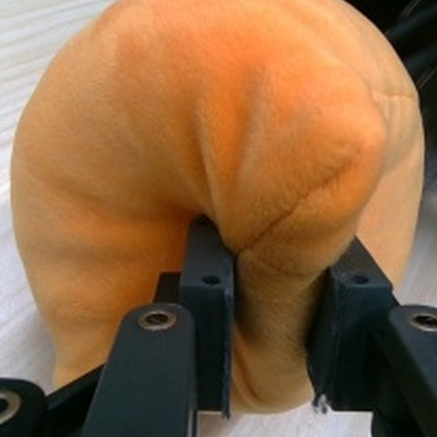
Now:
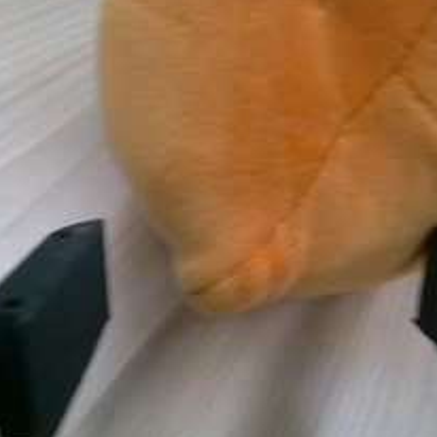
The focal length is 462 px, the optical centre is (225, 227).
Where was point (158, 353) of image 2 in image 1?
hidden
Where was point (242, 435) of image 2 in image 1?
out of view
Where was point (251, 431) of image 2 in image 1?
out of view
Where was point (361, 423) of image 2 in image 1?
out of view
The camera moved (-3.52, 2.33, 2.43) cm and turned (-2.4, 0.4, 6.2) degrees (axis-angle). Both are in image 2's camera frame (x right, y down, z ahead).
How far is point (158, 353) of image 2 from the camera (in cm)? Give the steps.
In image 1: hidden, so can't triangulate
Depth ≈ 12.3 cm
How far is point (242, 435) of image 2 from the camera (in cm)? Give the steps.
In image 1: out of view, so can't triangulate
Depth ≈ 11.5 cm
